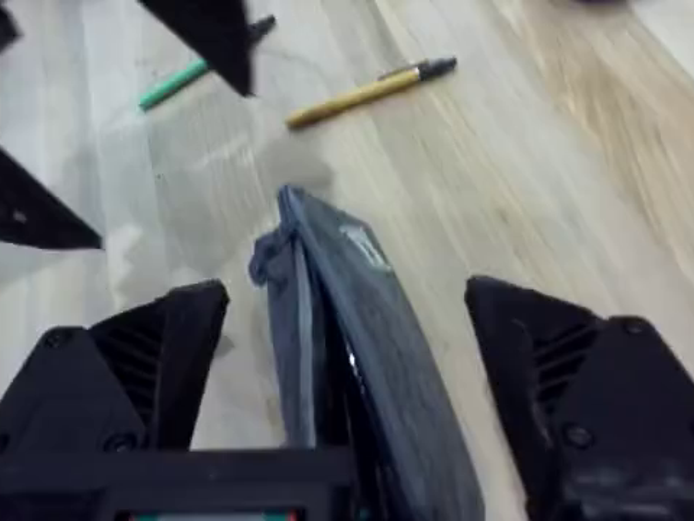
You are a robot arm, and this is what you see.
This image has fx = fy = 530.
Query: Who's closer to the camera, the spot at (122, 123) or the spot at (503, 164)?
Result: The spot at (503, 164)
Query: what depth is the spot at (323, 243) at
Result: Approximately 10.6in
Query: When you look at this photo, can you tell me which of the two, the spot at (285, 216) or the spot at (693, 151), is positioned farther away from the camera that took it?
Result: The spot at (693, 151)
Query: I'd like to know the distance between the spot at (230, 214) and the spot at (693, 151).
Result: Approximately 13.0in
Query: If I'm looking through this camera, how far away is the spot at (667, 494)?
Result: Approximately 4.0in
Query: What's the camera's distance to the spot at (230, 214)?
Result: Approximately 15.8in
